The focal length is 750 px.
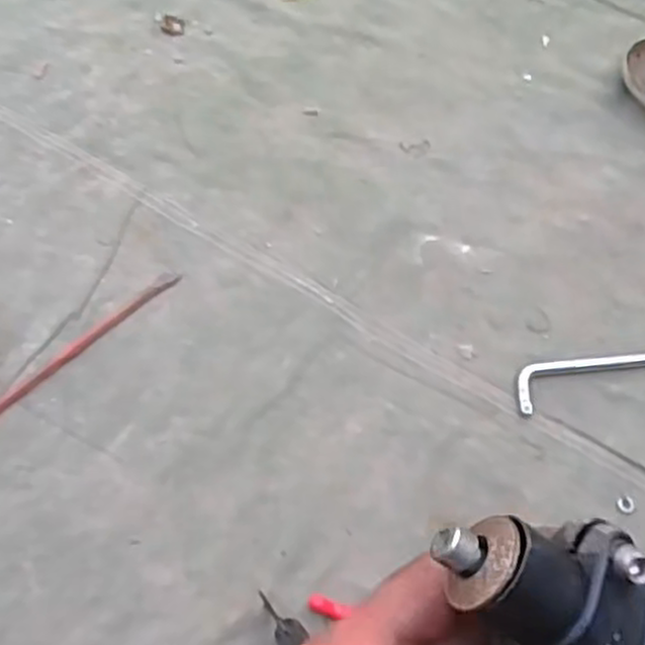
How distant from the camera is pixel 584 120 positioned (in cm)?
102.1

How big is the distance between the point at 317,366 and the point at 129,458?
0.228 metres

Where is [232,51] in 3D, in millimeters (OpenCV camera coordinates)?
(-127, -385, 1085)

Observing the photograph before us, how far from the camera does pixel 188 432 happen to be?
0.835 m

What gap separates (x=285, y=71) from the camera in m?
1.058

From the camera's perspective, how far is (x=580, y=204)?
959 mm

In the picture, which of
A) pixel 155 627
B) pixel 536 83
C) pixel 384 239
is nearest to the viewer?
pixel 155 627

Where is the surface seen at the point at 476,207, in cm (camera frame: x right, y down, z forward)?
(19.9, -14.8, 96.3)

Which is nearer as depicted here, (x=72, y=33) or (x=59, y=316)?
(x=59, y=316)

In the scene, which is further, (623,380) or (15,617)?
(623,380)

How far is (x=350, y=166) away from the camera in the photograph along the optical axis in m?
0.994

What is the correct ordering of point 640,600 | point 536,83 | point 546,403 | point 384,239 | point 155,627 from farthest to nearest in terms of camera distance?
point 536,83, point 384,239, point 546,403, point 155,627, point 640,600

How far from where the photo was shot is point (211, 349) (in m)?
0.881

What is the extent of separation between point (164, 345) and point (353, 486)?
27.4cm

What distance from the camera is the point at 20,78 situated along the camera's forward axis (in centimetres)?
105.4

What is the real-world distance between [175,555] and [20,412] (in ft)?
0.795

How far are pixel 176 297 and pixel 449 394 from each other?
343mm

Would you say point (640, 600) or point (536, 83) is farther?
point (536, 83)

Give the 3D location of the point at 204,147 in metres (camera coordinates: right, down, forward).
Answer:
(-0.154, -0.230, 1.005)

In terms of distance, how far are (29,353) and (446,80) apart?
66.1 cm

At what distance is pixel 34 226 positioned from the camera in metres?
0.960

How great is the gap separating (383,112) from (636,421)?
52.3cm

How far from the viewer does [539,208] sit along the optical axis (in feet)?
3.151
